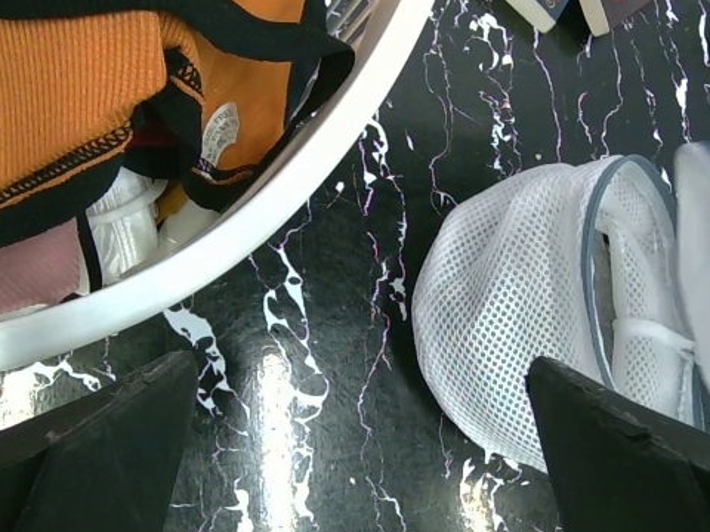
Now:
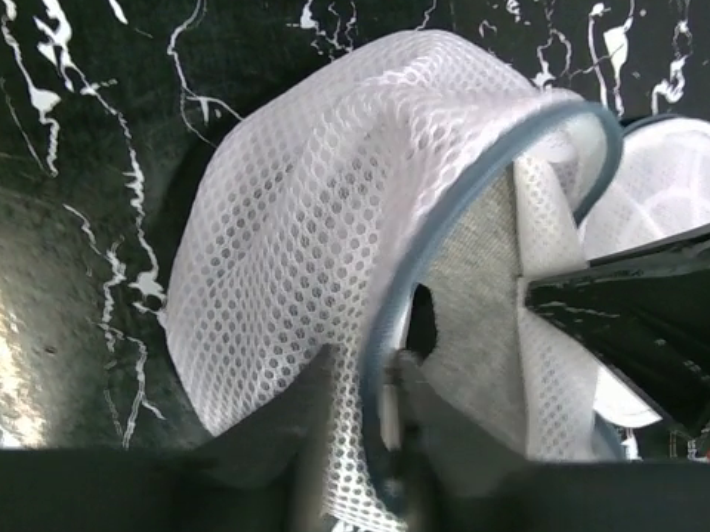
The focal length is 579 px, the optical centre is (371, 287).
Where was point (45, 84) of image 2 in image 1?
[371, 171]
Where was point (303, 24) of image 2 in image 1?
[495, 166]
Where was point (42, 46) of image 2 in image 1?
[374, 153]
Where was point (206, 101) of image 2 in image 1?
[443, 194]
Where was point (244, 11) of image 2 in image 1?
[467, 154]
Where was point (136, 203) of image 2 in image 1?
[401, 239]
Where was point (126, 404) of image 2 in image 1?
[373, 353]
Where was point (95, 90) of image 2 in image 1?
[392, 178]
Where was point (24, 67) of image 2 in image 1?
[364, 161]
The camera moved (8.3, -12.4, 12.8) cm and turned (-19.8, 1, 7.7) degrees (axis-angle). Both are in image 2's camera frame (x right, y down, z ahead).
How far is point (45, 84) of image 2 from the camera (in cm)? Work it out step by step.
In image 1: (371, 171)
Lens distortion: small
With the camera's turn undone = (371, 171) rotated by (19.8, -1, -7.7) degrees = (327, -60)
Shift in x = 327 - 45 = 282 px
Pixels from centre = 327 - 371 = -44 px
Depth = (focal length × move right - pixels from centre × move ahead) / shift = (579 × 8.3 - (-44) × 12.8) / 282 = (4805.7 - (-563.2)) / 282 = 5368.9 / 282 = 19.0 cm
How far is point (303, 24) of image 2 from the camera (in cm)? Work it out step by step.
In image 1: (495, 166)
Lens distortion: small
With the camera's turn undone = (495, 166) rotated by (19.8, -1, -7.7) degrees = (468, -86)
Shift in x = 468 - 303 = 165 px
Pixels from centre = 468 - 371 = 97 px
Depth = (focal length × move right - pixels from centre × move ahead) / shift = (579 × 8.3 - 97 × 12.8) / 165 = (4805.7 - 1241.6) / 165 = 3564.1 / 165 = 21.6 cm
